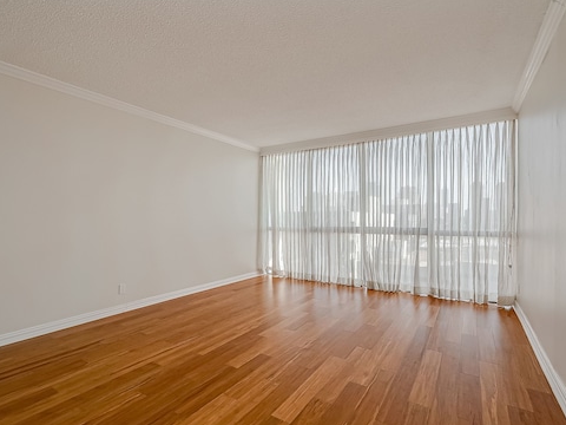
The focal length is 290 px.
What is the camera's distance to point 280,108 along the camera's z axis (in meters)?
3.95

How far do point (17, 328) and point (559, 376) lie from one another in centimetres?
461

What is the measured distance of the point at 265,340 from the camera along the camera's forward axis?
9.47 feet

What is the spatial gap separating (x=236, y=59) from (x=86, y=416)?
297cm

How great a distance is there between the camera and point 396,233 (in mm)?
4813

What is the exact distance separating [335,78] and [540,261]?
2.58 metres

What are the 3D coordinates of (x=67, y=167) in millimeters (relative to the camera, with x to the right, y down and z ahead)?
(-2432, -508, 3156)

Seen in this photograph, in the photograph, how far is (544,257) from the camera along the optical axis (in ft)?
8.44

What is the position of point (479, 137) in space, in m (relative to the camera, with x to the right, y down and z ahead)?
(2.76, -1.05, 4.27)

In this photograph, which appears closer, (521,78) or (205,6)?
(205,6)

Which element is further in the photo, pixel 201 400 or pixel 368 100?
pixel 368 100

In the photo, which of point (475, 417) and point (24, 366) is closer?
point (475, 417)

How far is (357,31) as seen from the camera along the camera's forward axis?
92.0 inches

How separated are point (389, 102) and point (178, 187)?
10.6ft

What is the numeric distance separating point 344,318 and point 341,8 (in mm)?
3106

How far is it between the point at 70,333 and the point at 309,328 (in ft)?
8.45

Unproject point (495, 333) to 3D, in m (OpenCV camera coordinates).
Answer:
(2.24, 1.29, 3.16)

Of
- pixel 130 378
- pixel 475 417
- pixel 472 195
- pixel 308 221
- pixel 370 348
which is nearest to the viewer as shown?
pixel 475 417

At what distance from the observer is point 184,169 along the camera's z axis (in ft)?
15.0

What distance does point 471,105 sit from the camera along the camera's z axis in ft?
13.1

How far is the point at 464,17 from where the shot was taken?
2.21 meters

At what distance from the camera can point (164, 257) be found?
13.8ft

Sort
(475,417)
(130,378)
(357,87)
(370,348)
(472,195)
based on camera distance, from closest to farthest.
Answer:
(475,417) → (130,378) → (370,348) → (357,87) → (472,195)
